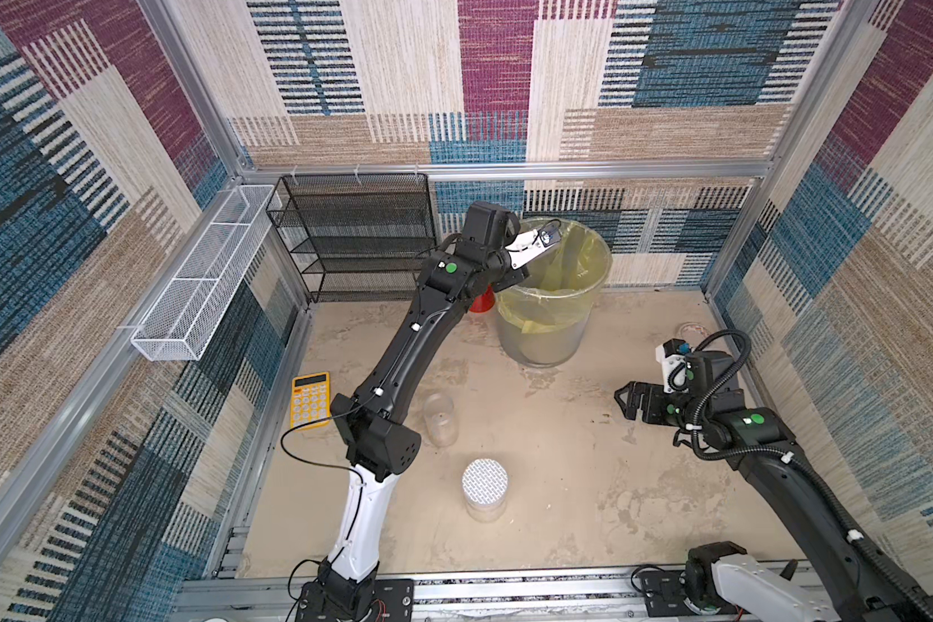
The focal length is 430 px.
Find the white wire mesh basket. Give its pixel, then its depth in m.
(246, 214), 0.934 m
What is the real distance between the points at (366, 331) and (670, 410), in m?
0.793
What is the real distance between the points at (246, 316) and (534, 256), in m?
0.705
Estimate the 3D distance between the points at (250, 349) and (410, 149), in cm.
59.4
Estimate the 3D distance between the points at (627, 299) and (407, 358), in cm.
84.6
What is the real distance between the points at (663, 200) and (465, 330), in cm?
59.7
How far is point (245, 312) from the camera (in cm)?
98.8
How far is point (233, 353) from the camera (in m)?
0.936
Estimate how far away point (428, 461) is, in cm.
92.8
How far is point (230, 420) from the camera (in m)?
0.916
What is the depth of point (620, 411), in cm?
99.0
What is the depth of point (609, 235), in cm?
114.0
